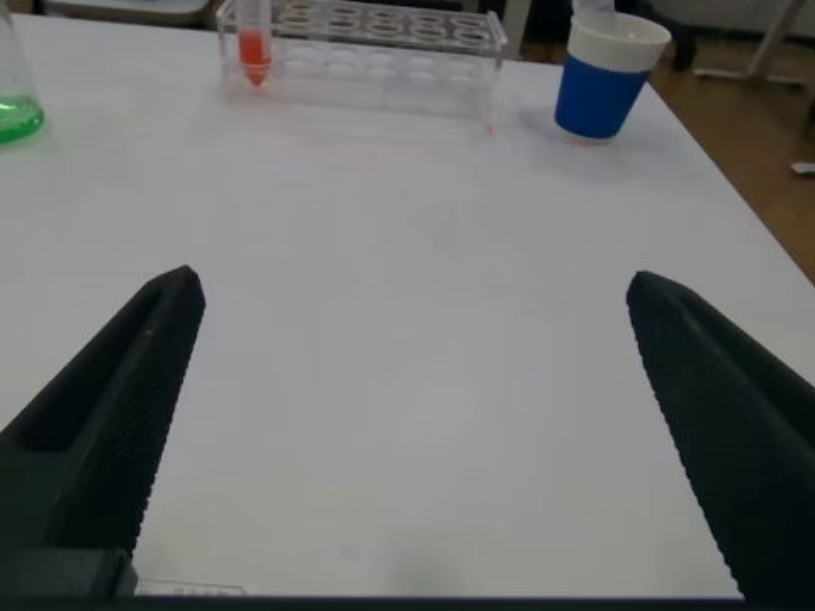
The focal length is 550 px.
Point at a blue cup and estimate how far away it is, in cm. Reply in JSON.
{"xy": [618, 41], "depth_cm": 41.7}
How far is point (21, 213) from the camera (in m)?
0.355
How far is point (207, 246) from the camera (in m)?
0.346
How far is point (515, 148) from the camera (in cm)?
47.1
